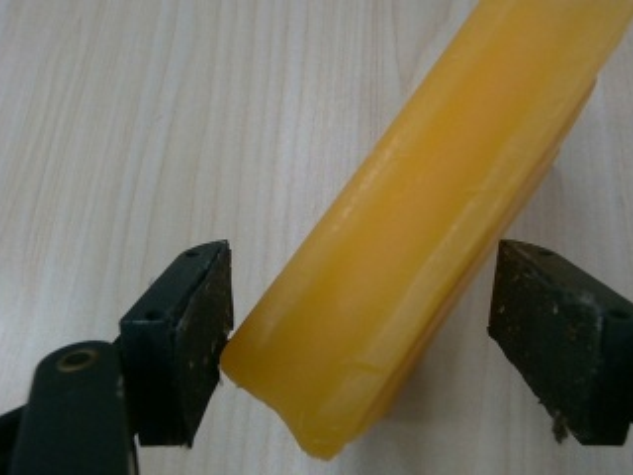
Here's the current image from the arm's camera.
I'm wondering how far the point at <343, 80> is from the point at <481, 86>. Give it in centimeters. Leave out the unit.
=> 10
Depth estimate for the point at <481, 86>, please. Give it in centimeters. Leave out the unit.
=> 9
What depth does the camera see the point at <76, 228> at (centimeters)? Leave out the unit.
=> 20
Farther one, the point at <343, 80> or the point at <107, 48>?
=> point at <107, 48>
